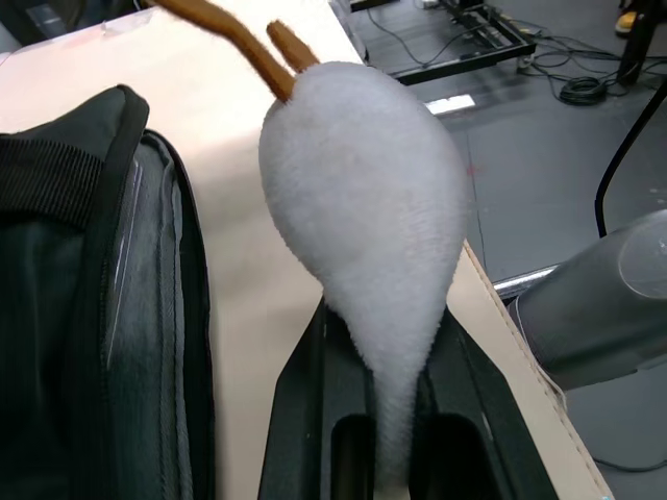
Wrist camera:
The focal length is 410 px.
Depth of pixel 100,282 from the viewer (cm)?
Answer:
11.0 centimetres.
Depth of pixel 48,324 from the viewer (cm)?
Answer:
10.6 centimetres.
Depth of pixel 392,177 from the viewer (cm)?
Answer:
6.6 centimetres.
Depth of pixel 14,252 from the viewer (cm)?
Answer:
11.4 centimetres.
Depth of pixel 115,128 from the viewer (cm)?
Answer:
16.6 centimetres.
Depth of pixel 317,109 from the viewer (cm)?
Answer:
7.0 centimetres.
